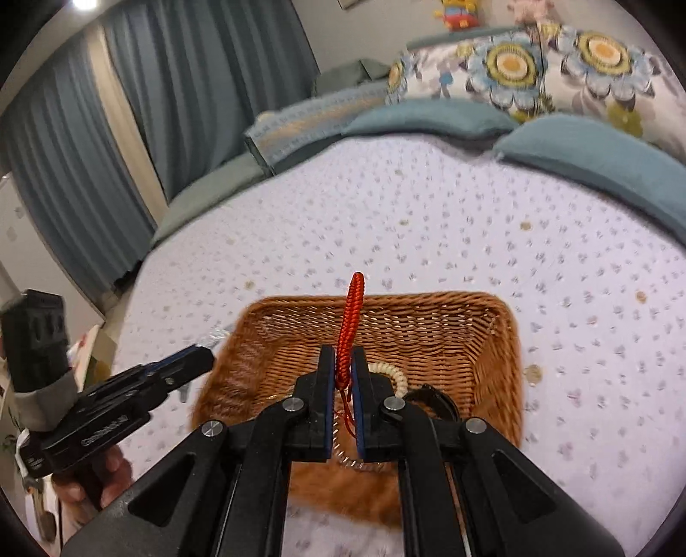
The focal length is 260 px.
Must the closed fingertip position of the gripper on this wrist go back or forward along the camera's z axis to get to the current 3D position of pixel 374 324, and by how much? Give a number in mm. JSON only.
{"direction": "forward", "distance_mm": 129}

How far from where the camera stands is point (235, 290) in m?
0.45

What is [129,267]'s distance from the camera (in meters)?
1.77

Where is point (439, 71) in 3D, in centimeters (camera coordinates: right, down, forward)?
(33.3, -73.2, 63.3)

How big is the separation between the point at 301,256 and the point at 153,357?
334 mm

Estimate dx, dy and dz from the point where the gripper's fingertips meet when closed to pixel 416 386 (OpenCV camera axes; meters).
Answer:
(0.068, 0.056, 0.094)

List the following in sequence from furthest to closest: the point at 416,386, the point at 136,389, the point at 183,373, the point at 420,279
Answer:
the point at 420,279 > the point at 416,386 > the point at 183,373 > the point at 136,389

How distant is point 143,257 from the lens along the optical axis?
1.80 m

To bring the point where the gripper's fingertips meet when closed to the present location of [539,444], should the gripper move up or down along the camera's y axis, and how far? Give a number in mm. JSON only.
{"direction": "down", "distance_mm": 97}

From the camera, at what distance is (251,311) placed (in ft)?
0.99

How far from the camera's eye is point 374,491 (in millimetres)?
155

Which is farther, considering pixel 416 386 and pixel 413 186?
pixel 413 186

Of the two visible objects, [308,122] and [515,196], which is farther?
[308,122]

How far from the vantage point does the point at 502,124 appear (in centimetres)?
47.7

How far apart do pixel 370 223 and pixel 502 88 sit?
61.5cm

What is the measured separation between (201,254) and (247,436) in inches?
25.84

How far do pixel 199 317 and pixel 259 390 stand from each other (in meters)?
0.23

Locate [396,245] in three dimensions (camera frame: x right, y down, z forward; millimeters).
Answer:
(84, -62, 398)

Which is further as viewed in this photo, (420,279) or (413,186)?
(413,186)

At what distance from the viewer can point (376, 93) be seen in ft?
3.17

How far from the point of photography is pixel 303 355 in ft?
0.96

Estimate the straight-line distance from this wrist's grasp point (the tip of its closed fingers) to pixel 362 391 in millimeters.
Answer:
42

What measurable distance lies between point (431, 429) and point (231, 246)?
24.02 inches

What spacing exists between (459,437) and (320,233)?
454mm

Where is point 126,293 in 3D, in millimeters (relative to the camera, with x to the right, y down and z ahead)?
(-2051, 72, 1893)

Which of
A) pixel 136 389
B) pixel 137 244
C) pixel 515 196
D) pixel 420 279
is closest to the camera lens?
pixel 136 389

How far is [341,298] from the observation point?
10.44 inches
